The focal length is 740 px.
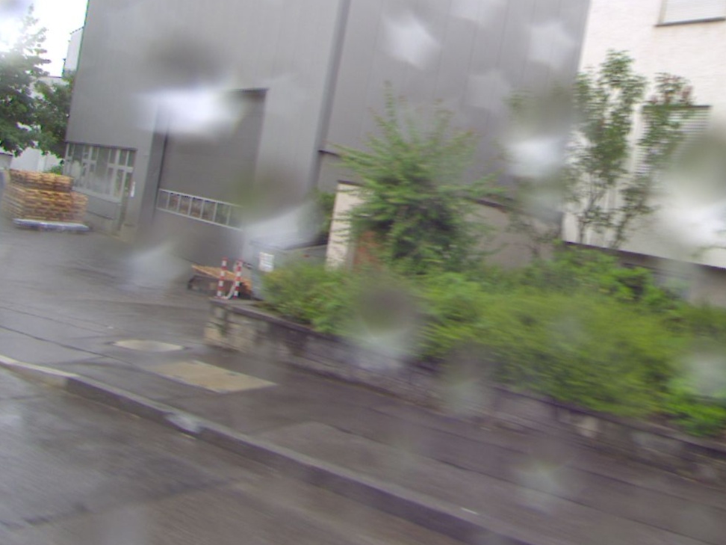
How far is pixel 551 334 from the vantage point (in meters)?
6.26

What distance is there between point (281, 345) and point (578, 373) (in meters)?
3.45

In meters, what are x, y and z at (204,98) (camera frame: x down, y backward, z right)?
(-5.29, -24.50, -4.87)

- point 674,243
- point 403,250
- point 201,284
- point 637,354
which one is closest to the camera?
point 637,354

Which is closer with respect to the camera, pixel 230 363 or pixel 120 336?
pixel 230 363

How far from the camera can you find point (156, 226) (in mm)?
26879

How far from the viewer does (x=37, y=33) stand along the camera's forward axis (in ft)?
129

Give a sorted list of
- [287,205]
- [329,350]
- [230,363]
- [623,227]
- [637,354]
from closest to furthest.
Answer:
[637,354] < [329,350] < [230,363] < [623,227] < [287,205]

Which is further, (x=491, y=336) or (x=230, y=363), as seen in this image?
(x=230, y=363)

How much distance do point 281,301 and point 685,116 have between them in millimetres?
6378

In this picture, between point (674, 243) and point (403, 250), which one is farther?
point (674, 243)

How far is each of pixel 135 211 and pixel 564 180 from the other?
19605 mm

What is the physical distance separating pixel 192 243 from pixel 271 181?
597 cm

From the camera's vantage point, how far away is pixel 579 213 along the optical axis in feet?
42.4

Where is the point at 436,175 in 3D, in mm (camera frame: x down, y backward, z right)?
(-1168, -9215, 932)

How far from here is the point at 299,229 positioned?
17.3 metres

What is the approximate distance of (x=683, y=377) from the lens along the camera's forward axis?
5.83 metres

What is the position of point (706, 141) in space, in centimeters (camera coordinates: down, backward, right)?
(-200, -1091, 541)

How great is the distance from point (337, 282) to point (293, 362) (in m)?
0.94

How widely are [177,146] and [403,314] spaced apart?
802 inches

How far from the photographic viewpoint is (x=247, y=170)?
21.6 metres

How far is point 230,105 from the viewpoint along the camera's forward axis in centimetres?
2308

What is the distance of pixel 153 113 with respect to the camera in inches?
1066
